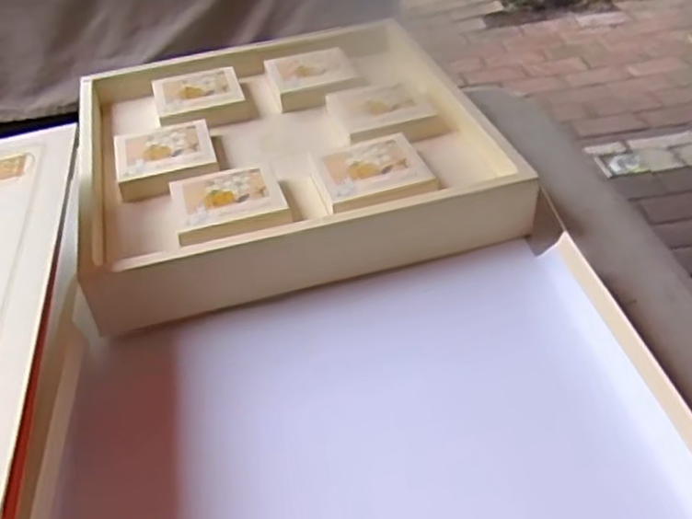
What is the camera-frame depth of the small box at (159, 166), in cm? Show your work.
Opposite edges: (115, 170), (215, 150)
Actual size across the view ≈ 9.0 cm
Size in pixels = √((215 − 115)² + (170 − 150)²) = 102 px
Focal length ≈ 720 px
Distance = focal length × actual size / size in pixels = 720 × 9.0 / 102 = 63.5 cm
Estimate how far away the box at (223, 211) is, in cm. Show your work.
Opposite edges: (175, 216), (283, 192)
Actual size across the view ≈ 8.7 cm
Size in pixels = √((283 − 175)² + (216 − 192)²) = 111 px
Distance = focal length × actual size / size in pixels = 720 × 8.7 / 111 = 56.4 cm
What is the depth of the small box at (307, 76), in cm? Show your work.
Opposite edges: (271, 91), (359, 73)
Actual size across the view ≈ 9.3 cm
Size in pixels = √((359 − 271)² + (91 − 73)²) = 90 px
Distance = focal length × actual size / size in pixels = 720 × 9.3 / 90 = 74.4 cm
